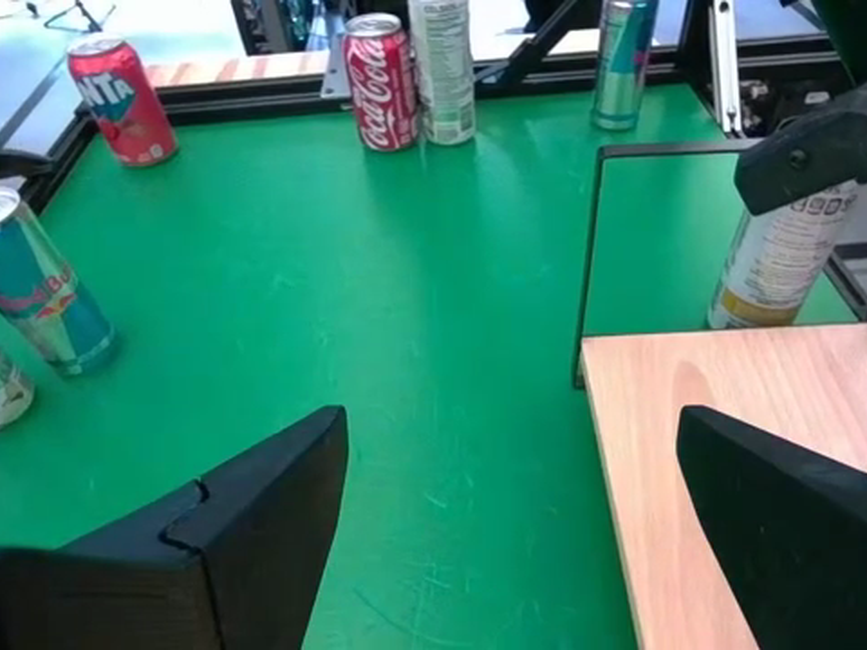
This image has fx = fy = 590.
Question: width of the red can seen at (105, 69)?
Answer: 65 mm

